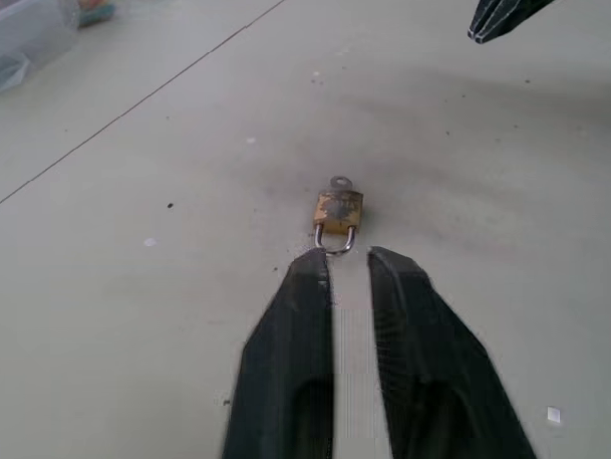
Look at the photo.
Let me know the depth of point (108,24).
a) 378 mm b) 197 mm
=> a)
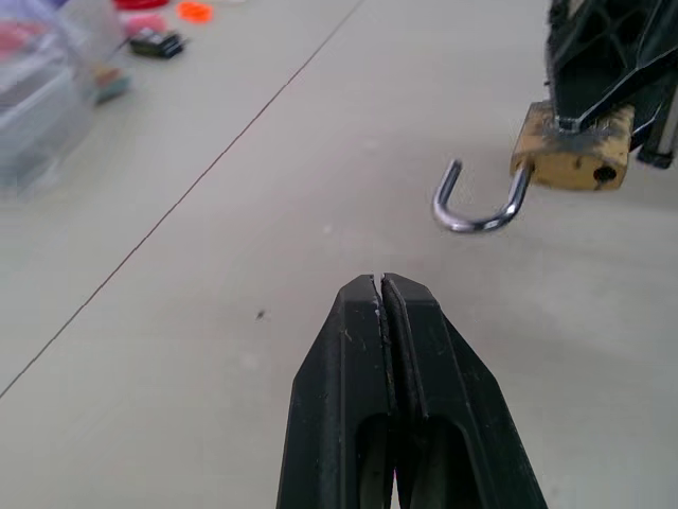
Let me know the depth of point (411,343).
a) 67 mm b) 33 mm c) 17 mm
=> a)
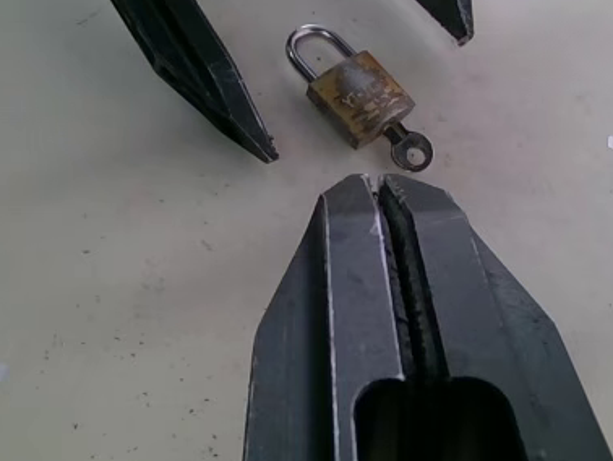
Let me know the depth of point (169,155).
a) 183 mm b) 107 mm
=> a)
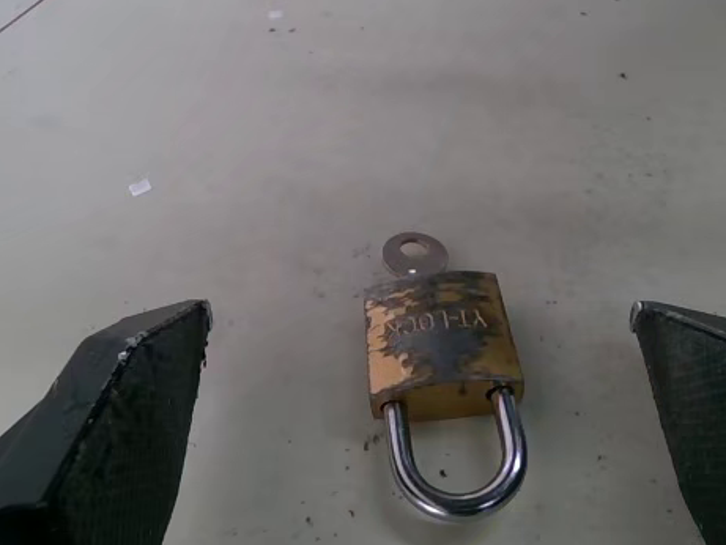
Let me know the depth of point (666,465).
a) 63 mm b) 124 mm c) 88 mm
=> c)
